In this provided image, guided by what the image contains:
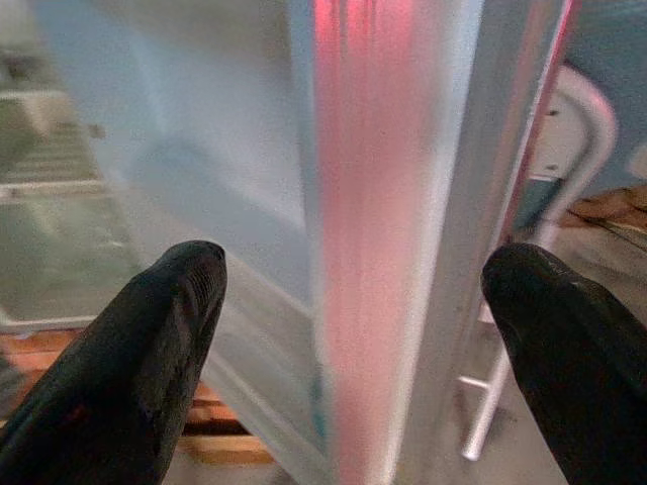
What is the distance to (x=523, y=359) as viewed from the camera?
0.266ft

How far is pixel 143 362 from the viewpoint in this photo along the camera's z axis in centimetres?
6.1

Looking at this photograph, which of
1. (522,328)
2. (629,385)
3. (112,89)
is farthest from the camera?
(112,89)

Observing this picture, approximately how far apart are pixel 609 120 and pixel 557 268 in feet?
1.329

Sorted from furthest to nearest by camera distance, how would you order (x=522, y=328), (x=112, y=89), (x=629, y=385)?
(x=112, y=89), (x=522, y=328), (x=629, y=385)

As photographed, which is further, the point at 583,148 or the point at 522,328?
the point at 583,148

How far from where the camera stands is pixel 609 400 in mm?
62

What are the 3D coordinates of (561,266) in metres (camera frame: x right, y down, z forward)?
(0.047, 0.006, 0.080)

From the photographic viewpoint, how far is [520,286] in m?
0.084

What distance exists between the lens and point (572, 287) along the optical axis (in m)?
0.073

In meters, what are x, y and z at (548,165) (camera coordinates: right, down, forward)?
(0.257, -0.083, 0.460)

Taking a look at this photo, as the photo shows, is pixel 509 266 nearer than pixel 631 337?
No

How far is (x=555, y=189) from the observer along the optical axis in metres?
0.502

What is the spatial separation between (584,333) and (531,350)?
0.049ft

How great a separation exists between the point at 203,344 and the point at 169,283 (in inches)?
0.81

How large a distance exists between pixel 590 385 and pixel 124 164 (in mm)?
447

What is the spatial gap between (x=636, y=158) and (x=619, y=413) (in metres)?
0.492

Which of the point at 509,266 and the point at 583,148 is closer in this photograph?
the point at 509,266

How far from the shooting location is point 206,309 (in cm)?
8.5

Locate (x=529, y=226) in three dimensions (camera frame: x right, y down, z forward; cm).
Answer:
(29.9, -1.6, 58.7)

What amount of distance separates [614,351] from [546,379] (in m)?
0.016

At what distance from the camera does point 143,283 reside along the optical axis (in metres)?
0.076

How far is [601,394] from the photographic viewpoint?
0.206 ft
